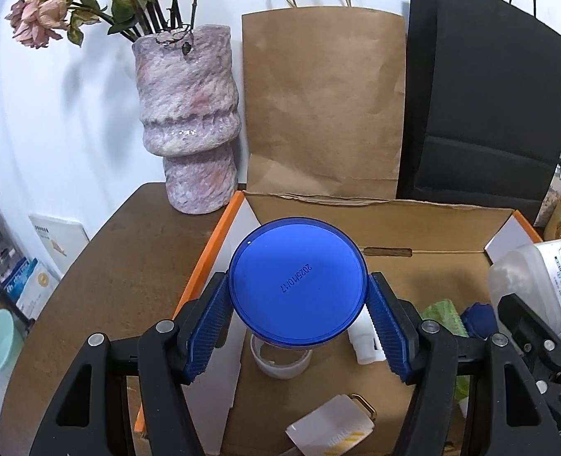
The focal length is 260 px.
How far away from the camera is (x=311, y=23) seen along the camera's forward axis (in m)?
0.220

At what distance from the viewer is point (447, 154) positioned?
23.4 cm

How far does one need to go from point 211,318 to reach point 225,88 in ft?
0.838

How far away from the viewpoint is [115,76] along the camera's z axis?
32.2 centimetres

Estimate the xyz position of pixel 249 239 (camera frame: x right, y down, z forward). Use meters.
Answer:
(-0.016, 0.006, 0.127)

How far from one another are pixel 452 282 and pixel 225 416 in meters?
0.250

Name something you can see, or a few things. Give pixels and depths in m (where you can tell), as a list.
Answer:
- brown paper bag [323,104]: 0.267 m
- round blue lid [298,280]: 0.113 m
- pink vase [187,113]: 0.238 m
- white charger [330,430]
- open cardboard box [430,216]: 0.233 m

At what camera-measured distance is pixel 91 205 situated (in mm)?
522

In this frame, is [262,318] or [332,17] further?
[332,17]

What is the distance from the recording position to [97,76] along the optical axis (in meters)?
0.320

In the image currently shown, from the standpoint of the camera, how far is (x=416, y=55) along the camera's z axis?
211 millimetres

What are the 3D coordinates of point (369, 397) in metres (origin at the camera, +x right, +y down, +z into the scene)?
(0.063, 0.128, 0.150)

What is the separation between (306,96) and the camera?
0.268 metres

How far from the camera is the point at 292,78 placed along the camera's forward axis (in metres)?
0.263

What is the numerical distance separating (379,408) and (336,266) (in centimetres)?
12.7

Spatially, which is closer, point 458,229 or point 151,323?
point 151,323

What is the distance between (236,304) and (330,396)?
11.5 centimetres

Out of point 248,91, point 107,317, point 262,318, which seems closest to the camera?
point 262,318
